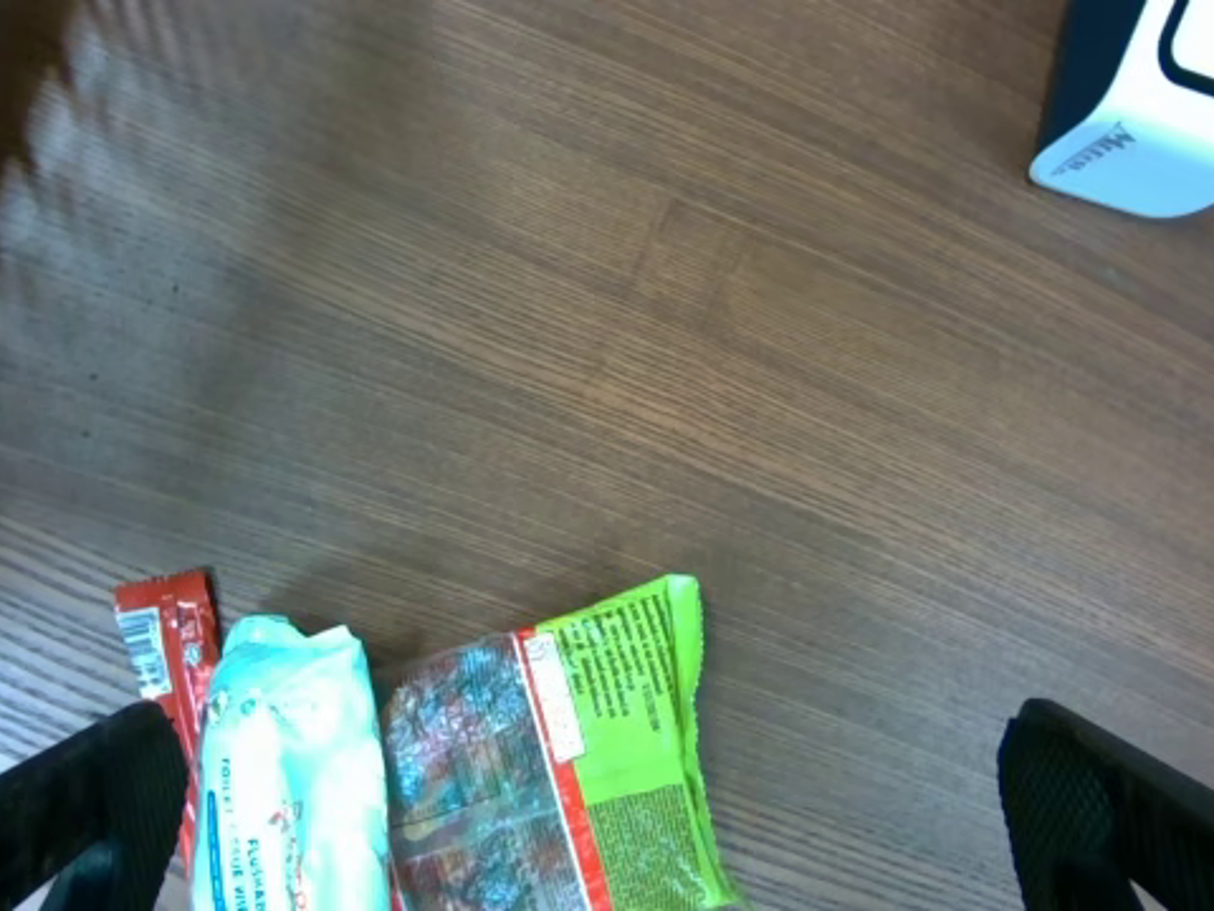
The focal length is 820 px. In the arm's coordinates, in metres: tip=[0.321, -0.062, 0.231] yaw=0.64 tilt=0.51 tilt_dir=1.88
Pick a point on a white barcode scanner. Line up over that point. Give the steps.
White barcode scanner: at (1192, 77)
Spot straight below the gripper: (487, 556)
Error right in the picture ≈ 0.270 m
Error up in the picture ≈ 0.192 m
Picture right, in the arm's axes = (cos(yaw), sin(yaw)) = (cos(0.64), sin(0.64)) = (0.802, 0.597)
Picture up, in the arm's axes = (-sin(yaw), cos(yaw)) = (-0.597, 0.802)
Move = error right × picture right + error up × picture up = 0.270 × (0.802, 0.597) + 0.192 × (-0.597, 0.802) = (0.102, 0.315) m
New position = tip + move = (0.321, -0.062) + (0.102, 0.315) = (0.423, 0.253) m
Length of the move = √(0.102² + 0.315²) = 0.331 m
Lined up already (within 0.02 m)? 0.331 ≥ 0.02, so no
